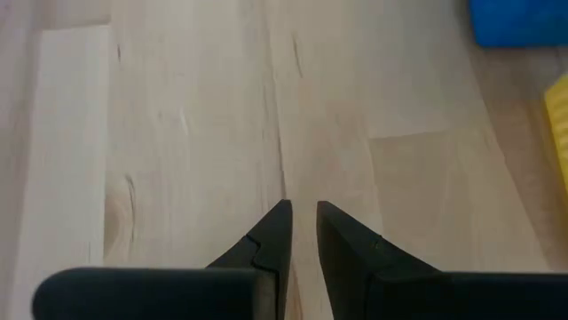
Determine how far the end effector tips are from the blue bin seen at x=513, y=22. Reply in plain English. The separation between the fingertips and the blue bin seen at x=513, y=22 measures 13.9cm.
